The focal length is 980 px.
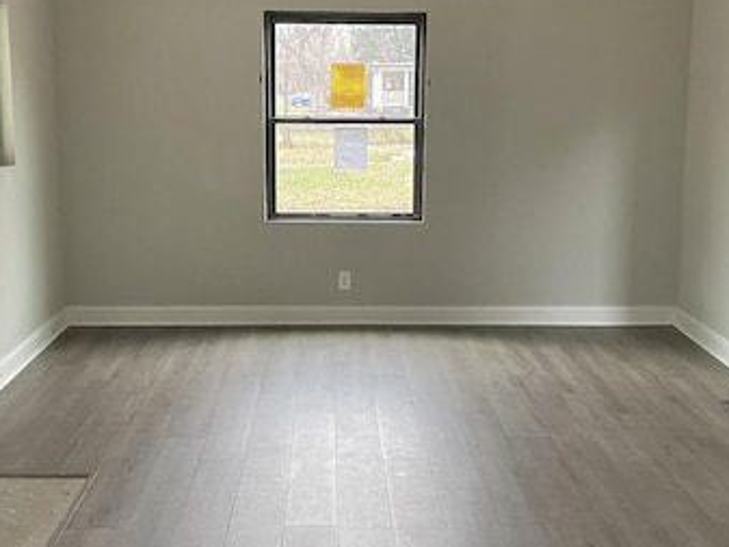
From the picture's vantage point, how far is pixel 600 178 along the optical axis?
6219 millimetres

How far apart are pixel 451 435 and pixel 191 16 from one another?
3.14 meters

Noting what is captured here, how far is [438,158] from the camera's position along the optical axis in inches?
242

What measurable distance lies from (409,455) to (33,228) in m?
2.73

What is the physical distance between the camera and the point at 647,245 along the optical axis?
20.7 ft

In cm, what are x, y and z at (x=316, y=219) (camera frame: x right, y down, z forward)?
(-30, -35, 625)

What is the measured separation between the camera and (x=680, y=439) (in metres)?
4.34

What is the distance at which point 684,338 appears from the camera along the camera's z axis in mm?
6088

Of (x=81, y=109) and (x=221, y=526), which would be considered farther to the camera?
(x=81, y=109)

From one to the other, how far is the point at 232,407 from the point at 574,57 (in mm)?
3117

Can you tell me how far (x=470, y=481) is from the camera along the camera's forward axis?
3.83m

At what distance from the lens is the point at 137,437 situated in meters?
4.28

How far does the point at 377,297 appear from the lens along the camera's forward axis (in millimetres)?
6338

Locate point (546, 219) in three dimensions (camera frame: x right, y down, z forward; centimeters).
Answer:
(116, -35, 625)

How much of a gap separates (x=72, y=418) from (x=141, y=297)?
70.9 inches

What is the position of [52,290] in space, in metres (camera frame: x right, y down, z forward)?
(-1.89, 0.10, 5.95)

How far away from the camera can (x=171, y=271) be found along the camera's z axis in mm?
6224

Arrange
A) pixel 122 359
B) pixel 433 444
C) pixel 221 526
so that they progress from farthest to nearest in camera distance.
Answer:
pixel 122 359 → pixel 433 444 → pixel 221 526

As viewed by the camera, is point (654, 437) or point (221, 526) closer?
point (221, 526)

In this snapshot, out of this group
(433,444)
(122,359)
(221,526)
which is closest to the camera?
(221,526)

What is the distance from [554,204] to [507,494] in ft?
9.49

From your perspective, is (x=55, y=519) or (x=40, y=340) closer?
(x=55, y=519)

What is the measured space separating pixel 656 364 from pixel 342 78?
8.36 feet
